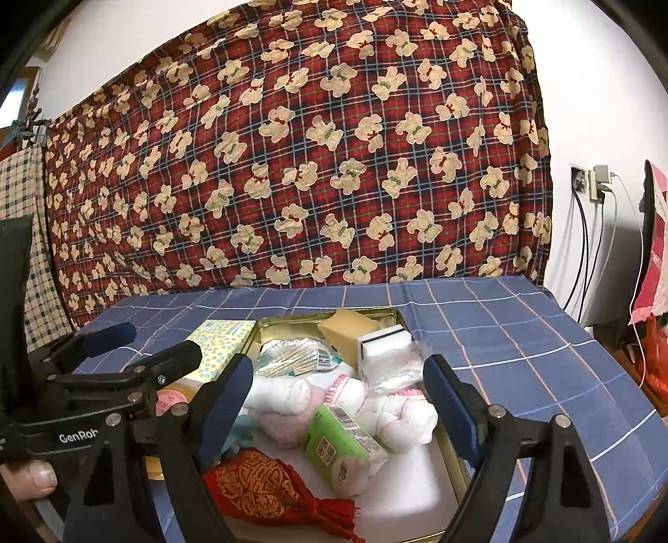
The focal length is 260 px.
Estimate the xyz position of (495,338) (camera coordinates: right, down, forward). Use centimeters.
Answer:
(24.0, 7.6, 33.1)

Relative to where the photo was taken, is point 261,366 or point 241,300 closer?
point 261,366

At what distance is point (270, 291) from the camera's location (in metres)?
0.563

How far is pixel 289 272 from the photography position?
578mm

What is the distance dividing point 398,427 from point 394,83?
57.5 centimetres

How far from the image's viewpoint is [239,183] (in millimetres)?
479

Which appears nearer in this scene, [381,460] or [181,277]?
[381,460]

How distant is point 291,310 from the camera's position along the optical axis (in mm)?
476

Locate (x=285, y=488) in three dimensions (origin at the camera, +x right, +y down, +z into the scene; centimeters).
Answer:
(-3.6, 14.0, 13.5)

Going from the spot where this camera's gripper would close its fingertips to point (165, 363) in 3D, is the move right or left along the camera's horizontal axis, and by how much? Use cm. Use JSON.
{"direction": "left", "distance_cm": 9.2}

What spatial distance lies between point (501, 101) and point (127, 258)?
3.510ft

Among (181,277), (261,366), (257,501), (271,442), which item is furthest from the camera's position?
(181,277)

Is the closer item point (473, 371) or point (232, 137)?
point (473, 371)

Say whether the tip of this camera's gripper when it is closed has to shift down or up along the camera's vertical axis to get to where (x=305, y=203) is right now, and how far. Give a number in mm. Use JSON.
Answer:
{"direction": "up", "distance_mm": 209}

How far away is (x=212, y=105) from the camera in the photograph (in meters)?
0.417

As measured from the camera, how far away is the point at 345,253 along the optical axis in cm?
55.6

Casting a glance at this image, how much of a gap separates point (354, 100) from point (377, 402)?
518 mm

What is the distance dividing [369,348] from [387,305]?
23.1 centimetres

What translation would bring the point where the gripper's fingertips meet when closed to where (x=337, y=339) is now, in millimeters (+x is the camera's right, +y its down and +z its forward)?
(-1, 24, 166)

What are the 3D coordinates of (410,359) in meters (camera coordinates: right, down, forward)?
(0.066, 0.065, 0.220)

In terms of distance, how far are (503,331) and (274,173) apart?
0.513m

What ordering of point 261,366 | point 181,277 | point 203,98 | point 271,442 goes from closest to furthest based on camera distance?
point 271,442 → point 261,366 → point 203,98 → point 181,277

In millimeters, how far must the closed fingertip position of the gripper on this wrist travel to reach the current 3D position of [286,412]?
108

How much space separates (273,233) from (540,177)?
624 millimetres

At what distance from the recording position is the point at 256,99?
40.4 centimetres

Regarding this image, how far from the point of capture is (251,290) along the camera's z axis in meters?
0.577

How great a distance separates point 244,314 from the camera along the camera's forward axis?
0.481 m
